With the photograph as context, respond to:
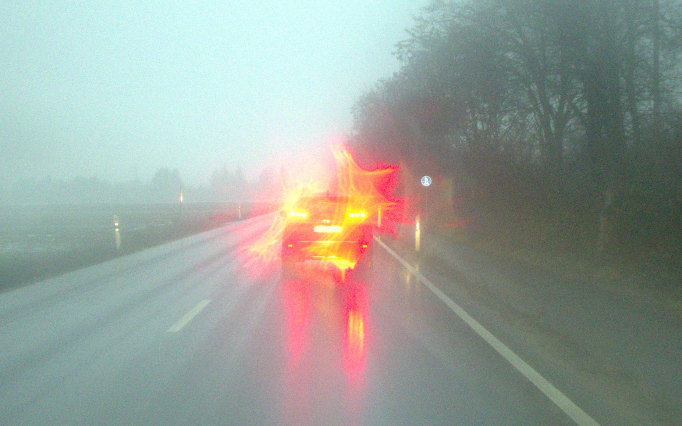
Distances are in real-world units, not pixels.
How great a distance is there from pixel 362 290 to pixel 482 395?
1322 cm

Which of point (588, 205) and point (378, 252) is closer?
point (378, 252)

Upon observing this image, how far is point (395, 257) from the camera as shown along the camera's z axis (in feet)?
75.8

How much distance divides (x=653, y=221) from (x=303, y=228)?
28.7 feet

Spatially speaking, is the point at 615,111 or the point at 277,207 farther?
the point at 615,111

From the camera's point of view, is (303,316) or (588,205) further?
(588,205)

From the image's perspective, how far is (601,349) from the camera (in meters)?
13.9

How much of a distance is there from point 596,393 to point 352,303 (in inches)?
495

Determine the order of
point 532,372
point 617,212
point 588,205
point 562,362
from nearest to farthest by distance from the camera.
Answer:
1. point 532,372
2. point 562,362
3. point 617,212
4. point 588,205

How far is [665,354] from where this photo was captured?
13670mm

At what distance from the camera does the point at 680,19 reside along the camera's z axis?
43930 millimetres

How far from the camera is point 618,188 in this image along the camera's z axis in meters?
28.7

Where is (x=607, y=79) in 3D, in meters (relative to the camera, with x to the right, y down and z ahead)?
(9.73, -4.85, 45.94)

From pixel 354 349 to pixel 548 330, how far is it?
7.70 metres

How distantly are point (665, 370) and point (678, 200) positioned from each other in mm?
16043

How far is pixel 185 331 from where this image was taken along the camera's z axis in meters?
13.9

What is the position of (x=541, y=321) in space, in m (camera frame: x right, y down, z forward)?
(2.57, 1.38, 16.18)

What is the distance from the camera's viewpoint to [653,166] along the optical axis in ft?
90.2

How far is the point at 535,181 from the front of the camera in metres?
40.5

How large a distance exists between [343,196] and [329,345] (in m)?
2.71

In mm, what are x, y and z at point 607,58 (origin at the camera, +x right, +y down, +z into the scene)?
(9567, -5497, 45187)

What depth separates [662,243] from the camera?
89.0 feet

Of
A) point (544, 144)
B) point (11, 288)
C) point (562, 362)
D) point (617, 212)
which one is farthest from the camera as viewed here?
point (544, 144)
